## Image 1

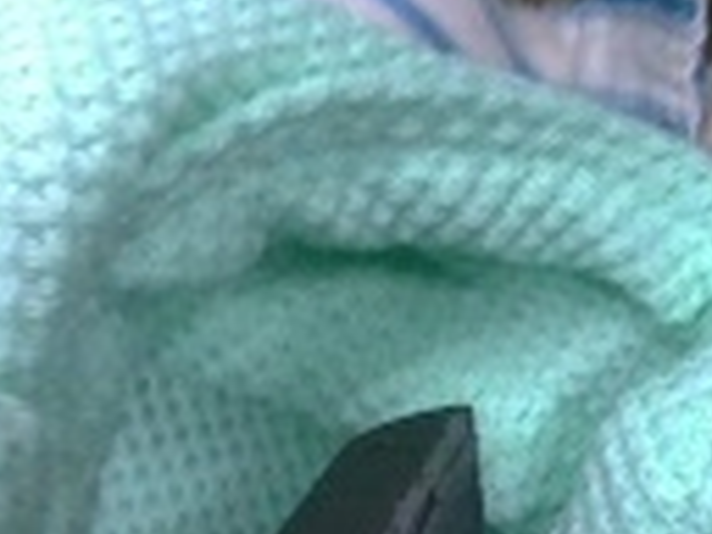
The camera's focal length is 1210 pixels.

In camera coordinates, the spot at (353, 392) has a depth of 10.6 centimeters.
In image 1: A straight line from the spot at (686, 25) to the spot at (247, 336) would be 5.8 centimeters long.
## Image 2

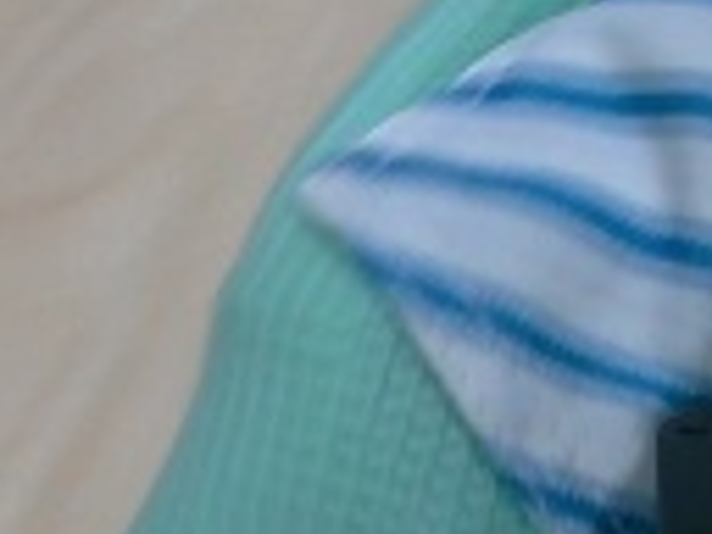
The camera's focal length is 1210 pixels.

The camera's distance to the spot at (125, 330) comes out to 15.8 centimeters.
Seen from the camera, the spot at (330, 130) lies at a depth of 13.8 centimeters.
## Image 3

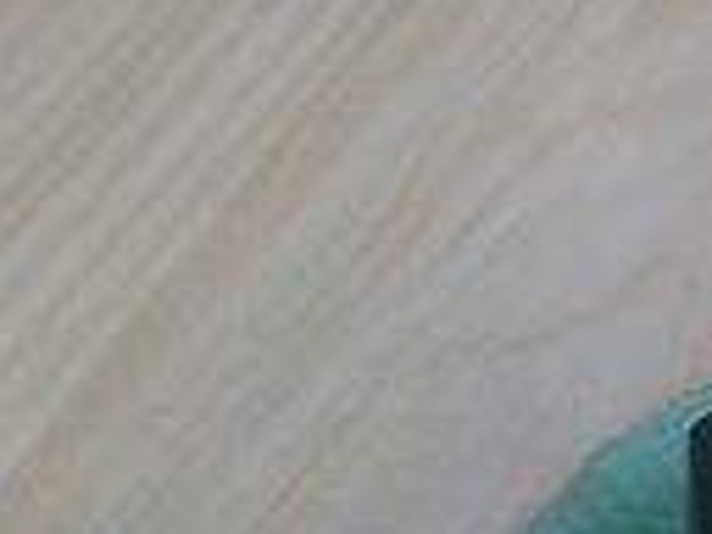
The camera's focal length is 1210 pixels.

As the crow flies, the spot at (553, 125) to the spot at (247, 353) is 5.1 centimeters.
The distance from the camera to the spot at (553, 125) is 16.8 centimeters.
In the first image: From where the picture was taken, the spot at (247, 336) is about 10.5 centimeters away.
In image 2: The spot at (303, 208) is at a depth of 12.6 centimeters.
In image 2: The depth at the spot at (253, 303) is 12.3 centimeters.
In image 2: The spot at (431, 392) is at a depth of 10.8 centimeters.
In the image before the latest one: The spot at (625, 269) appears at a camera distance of 11.1 centimeters.
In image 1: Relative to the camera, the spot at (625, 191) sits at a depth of 9.7 centimeters.
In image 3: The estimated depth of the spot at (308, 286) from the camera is 16.3 centimeters.
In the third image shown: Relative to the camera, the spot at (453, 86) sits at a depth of 17.5 centimeters.
